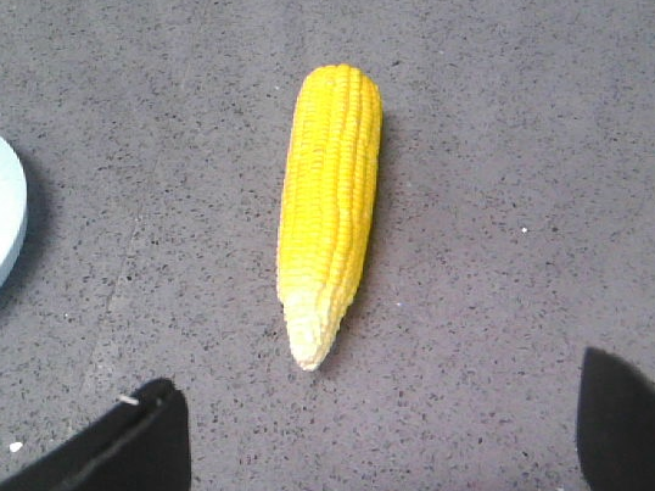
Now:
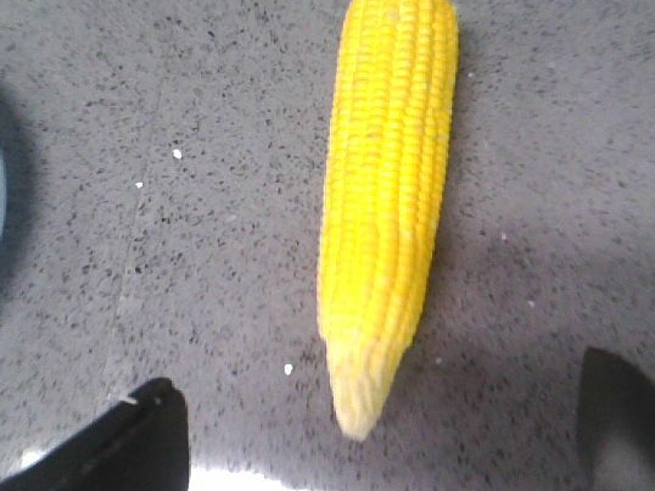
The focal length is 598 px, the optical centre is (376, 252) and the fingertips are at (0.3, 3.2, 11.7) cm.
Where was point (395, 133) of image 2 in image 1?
[334, 149]
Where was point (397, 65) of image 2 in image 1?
[335, 110]
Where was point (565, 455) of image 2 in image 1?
[488, 394]
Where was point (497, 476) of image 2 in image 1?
[432, 415]
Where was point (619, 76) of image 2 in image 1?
[505, 139]
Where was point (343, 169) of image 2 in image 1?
[296, 175]
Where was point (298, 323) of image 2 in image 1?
[262, 309]
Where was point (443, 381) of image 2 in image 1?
[383, 345]
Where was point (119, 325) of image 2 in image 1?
[110, 318]
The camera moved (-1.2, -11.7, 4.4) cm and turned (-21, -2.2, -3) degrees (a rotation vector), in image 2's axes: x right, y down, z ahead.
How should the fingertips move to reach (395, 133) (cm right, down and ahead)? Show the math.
In image 1: (334, 149)
Lens distortion: small
With the camera's turn undone = (334, 149) rotated by (21, 2.2, 3) degrees = (365, -105)
Parallax in y = -105 − 133 = -238 px
Pixels from centre = -105 − 252 = -357 px
Depth = (focal length × move down − pixels from centre × move ahead) / parallax = (598 × (-11.7) − (-357) × 4.4) / (-238) = (-6996.6 − (-1570.8)) / (-238) = -5425.8 / (-238) = 22.8 cm
Right of the camera = (x − centre x) × depth / focal length = (395 − 376) × 22.8 / 598 = 0.7 cm
Down from the camera = (y − centre y) × depth / focal length = (133 − 252) × 22.8 / 598 = -4.5 cm
Offset = (right, down, depth) − fingertips = (0.7, -4.5, 22.8) − (0.3, 3.2, 11.7) = (0.4, -7.7, 11.1) cm
If I closed now, would that point be between the fingertips? no
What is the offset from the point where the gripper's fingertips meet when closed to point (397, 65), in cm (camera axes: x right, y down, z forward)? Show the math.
In image 1: (335, 110)
Lens distortion: small
With the camera's turn undone = (335, 110) rotated by (21, 2.2, 3) degrees = (368, -158)
Parallax in y = -158 − 65 = -223 px
Pixels from centre = -158 − 252 = -410 px
Depth = (focal length × move down − pixels from centre × move ahead) / parallax = (598 × (-11.7) − (-410) × 4.4) / (-223) = (-6996.6 − (-1804)) / (-223) = -5192.6 / (-223) = 23.3 cm
Right of the camera = (x − centre x) × depth / focal length = (397 − 376) × 23.3 / 598 = 0.8 cm
Down from the camera = (y − centre y) × depth / focal length = (65 − 252) × 23.3 / 598 = -7.3 cm
Offset = (right, down, depth) − fingertips = (0.8, -7.3, 23.3) − (0.3, 3.2, 11.7) = (0.5, -10.5, 11.6) cm
If I closed now, would that point be between the fingertips? no
